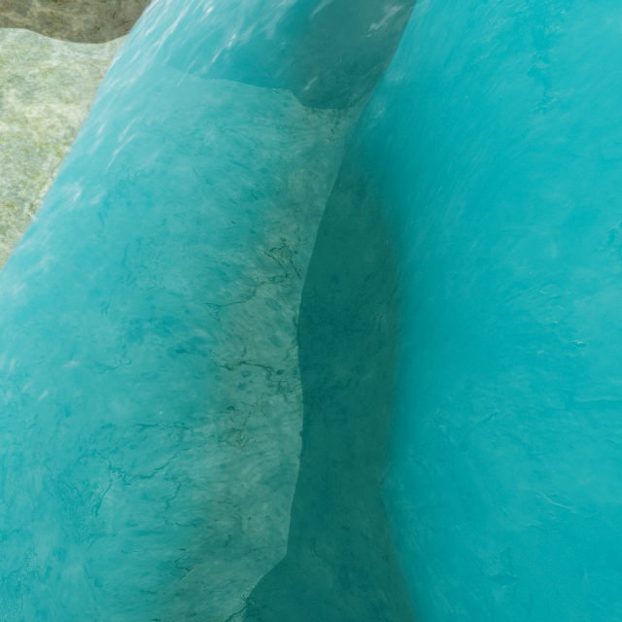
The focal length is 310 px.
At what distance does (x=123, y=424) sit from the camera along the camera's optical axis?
8078mm

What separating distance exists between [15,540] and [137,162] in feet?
35.7

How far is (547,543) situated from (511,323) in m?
2.31

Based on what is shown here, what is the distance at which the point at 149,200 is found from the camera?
31.6 feet

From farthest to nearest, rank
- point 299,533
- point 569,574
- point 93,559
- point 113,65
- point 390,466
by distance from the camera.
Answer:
point 113,65
point 299,533
point 93,559
point 390,466
point 569,574

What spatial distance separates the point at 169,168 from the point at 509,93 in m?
9.24

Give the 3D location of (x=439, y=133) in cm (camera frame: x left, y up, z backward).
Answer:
(-245, 338, -592)

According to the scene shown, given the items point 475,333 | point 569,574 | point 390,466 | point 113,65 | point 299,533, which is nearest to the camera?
point 569,574

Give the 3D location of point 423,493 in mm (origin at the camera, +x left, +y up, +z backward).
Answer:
(-1740, -2824, -4820)

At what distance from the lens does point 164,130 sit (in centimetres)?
1039

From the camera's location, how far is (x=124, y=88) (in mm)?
10750

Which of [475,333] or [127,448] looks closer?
[475,333]

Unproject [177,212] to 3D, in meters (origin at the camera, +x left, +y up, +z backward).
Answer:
(4.18, 3.08, -9.72)

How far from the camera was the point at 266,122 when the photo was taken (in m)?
11.5

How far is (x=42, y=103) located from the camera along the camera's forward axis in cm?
1021

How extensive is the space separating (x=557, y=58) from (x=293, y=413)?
9277mm

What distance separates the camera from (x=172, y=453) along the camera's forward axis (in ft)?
26.7

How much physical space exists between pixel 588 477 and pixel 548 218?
281 centimetres

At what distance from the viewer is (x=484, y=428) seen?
389 centimetres

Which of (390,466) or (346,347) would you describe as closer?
(390,466)

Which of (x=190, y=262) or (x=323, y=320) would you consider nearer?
(x=190, y=262)

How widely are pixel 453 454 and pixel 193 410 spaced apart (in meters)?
7.02

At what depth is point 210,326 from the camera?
9664 millimetres
